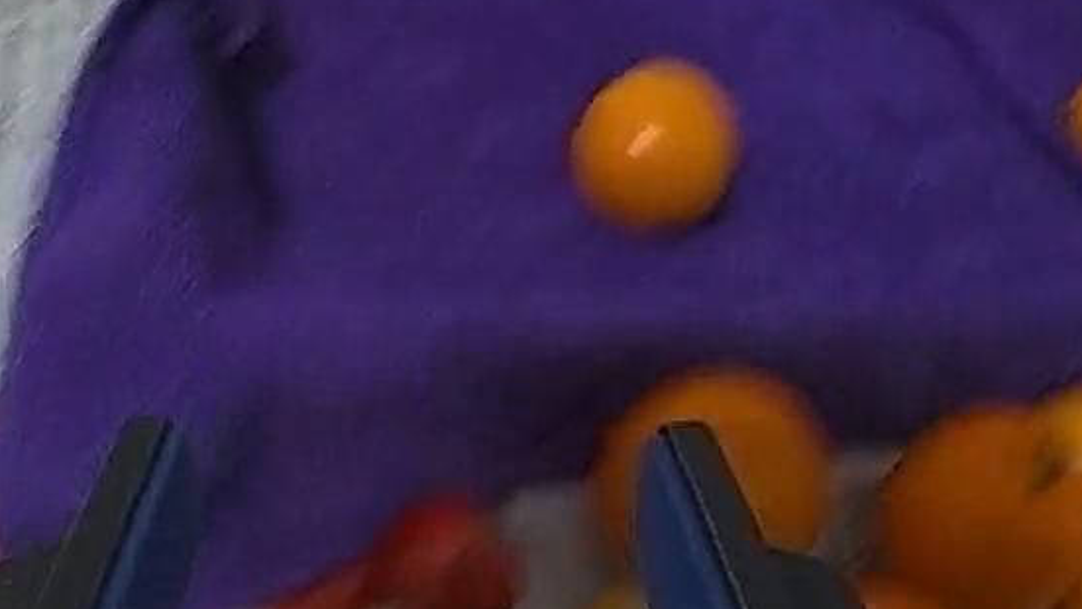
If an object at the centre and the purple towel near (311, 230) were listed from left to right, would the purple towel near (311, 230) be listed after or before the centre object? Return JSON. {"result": "before"}
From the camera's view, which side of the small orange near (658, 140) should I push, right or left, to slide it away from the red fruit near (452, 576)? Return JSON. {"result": "left"}
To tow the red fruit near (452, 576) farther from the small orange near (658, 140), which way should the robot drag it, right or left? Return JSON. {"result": "left"}
